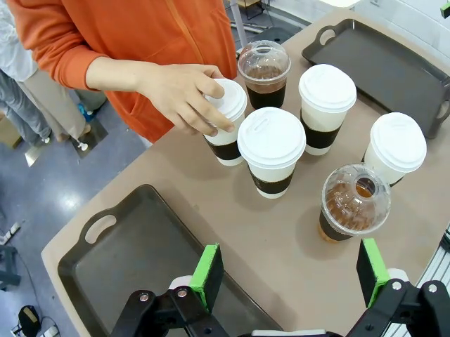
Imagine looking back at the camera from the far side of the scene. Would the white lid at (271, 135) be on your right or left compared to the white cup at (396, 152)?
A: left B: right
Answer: B
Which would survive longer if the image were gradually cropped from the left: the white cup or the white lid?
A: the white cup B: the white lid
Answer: A
